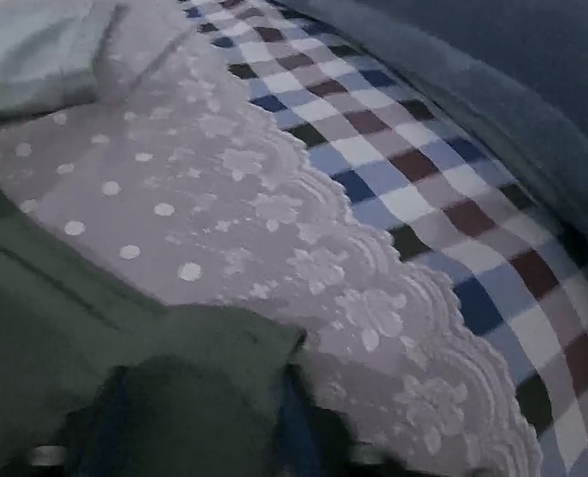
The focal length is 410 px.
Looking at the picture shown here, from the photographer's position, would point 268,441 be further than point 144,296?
No

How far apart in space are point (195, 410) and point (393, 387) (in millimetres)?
64

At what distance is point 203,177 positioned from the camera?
0.694ft

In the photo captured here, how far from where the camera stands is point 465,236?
0.19 meters

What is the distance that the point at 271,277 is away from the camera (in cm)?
17.1

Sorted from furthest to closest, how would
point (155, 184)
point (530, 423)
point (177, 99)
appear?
point (177, 99) > point (155, 184) > point (530, 423)

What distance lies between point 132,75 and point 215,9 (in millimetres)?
174

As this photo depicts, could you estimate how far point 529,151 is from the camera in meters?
0.20

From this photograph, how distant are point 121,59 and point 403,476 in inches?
12.19

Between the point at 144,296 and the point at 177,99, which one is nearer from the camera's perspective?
the point at 144,296

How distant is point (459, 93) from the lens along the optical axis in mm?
236

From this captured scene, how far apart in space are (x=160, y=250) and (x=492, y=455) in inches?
6.23

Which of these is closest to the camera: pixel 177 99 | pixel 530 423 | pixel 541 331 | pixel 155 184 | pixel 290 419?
pixel 290 419

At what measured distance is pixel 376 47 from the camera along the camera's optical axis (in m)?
0.30

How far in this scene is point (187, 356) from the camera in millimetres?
125

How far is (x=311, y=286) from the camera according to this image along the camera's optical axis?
0.17 metres

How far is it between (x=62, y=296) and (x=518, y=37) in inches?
10.73

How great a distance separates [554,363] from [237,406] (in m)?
0.14

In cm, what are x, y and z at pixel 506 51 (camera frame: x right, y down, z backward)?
(13.3, -11.2, -20.6)

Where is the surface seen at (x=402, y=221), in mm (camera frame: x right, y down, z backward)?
(55, -9, -203)

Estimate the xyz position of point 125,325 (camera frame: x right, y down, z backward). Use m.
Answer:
(-0.057, 0.030, -0.130)

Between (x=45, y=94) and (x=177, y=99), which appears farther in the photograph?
(x=177, y=99)

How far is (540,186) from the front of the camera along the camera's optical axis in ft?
0.67
